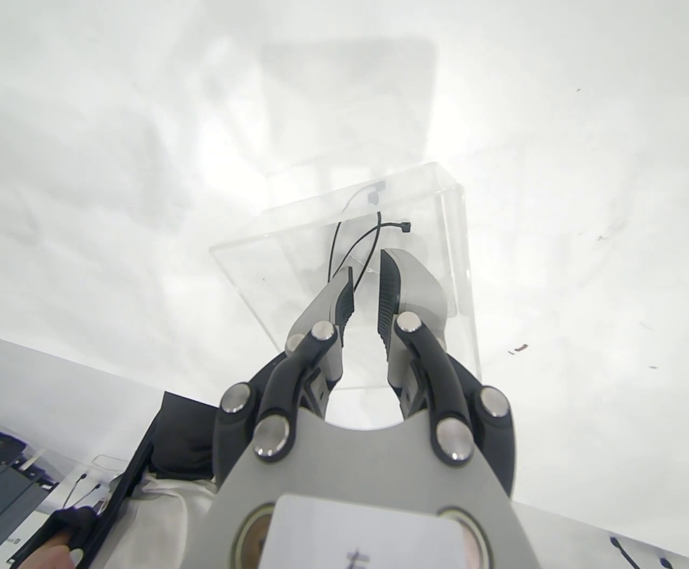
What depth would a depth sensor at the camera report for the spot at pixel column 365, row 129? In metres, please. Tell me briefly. Roughly 0.10 metres from the viewpoint.
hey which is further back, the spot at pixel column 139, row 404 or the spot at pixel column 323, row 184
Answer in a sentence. The more distant is the spot at pixel column 139, row 404.
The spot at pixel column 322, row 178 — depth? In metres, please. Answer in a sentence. The depth is 0.12 metres.
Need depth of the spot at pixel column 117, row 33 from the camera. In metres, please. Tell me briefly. Roughly 0.10 metres from the viewpoint.
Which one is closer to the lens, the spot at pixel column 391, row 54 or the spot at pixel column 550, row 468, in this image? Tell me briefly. The spot at pixel column 391, row 54.
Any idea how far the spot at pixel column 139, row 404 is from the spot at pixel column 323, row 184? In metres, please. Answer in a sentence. I get 2.57 metres.
